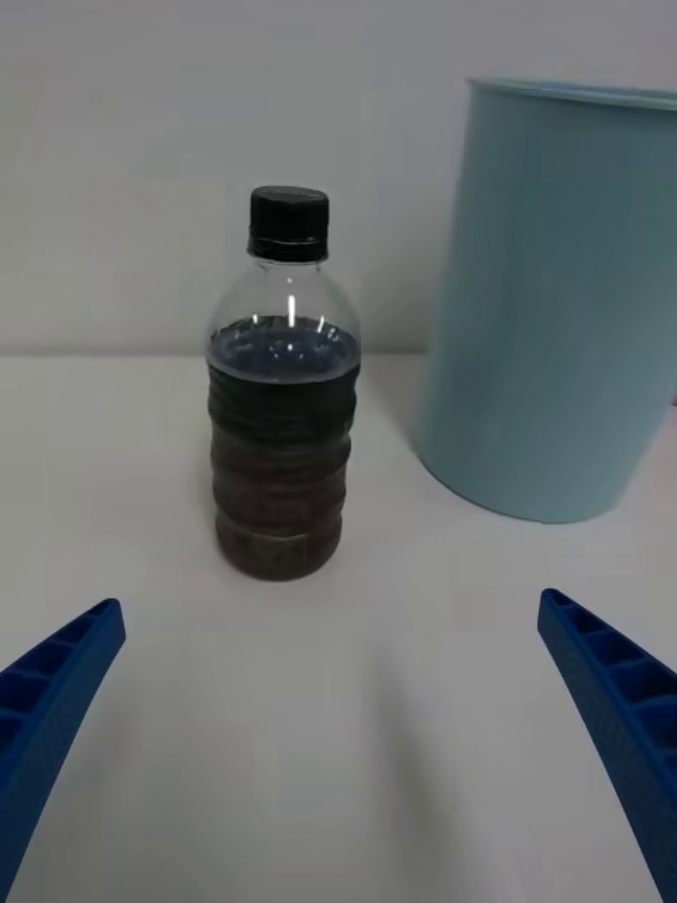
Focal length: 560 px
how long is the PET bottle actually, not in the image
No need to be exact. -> 18 cm
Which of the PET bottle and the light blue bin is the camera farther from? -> the light blue bin
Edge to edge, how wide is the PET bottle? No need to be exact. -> 6 cm
